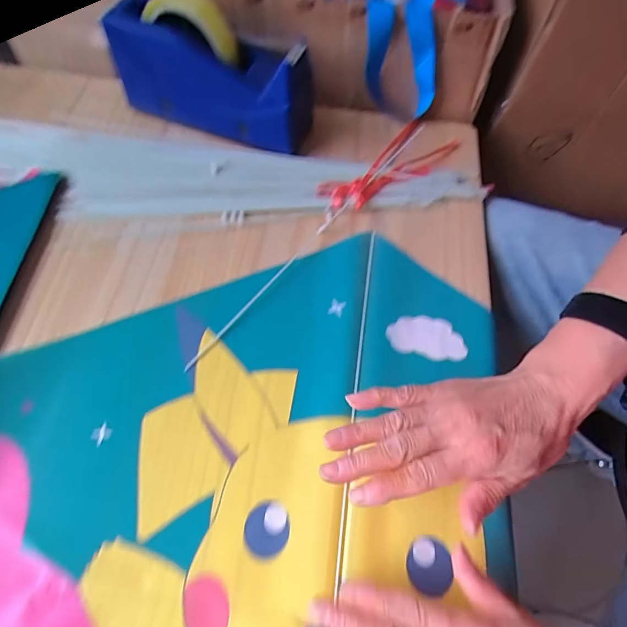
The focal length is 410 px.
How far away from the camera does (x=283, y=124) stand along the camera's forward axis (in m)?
0.44

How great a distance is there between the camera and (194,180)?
43.1 centimetres

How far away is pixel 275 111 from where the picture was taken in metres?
0.42

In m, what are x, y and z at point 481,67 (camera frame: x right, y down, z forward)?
(0.193, -0.282, 0.479)

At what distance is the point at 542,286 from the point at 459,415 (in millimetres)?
234

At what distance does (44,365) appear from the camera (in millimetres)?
337

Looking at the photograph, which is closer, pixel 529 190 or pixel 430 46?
pixel 430 46

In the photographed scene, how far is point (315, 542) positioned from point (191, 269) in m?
0.27

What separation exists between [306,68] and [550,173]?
37.5 cm

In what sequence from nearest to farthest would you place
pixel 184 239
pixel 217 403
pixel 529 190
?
1. pixel 217 403
2. pixel 184 239
3. pixel 529 190

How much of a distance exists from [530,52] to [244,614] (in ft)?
1.97

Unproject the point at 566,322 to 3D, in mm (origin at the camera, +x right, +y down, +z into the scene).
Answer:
(177, 6, 286)

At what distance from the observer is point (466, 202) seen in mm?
442

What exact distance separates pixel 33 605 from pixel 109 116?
19.76 inches

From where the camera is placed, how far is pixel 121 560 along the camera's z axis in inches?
11.05

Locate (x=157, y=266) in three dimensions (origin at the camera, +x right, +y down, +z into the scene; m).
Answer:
(-0.151, -0.045, 0.400)

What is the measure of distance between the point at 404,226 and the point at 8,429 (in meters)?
0.40

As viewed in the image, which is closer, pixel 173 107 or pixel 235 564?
pixel 235 564

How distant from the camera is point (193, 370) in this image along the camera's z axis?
348mm

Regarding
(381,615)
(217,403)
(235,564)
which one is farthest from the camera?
(217,403)

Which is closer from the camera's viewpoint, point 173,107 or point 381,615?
point 381,615

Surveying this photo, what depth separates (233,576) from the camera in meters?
0.28

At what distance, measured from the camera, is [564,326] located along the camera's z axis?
28.6 centimetres
